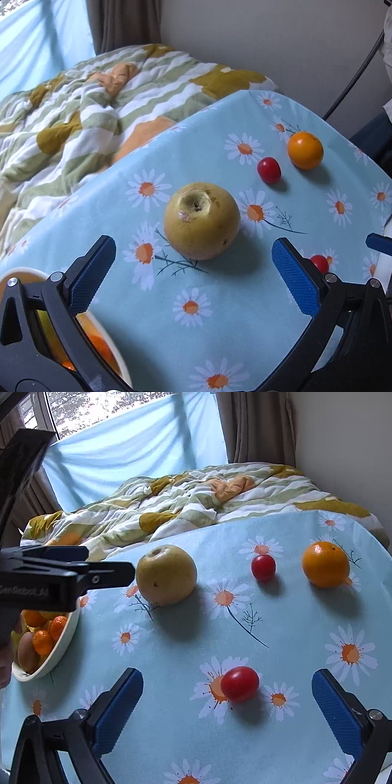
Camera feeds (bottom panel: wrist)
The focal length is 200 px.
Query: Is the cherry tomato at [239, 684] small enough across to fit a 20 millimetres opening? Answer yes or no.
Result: no
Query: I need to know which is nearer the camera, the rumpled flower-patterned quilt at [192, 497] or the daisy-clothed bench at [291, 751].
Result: the daisy-clothed bench
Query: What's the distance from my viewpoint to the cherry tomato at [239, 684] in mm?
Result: 158 millimetres
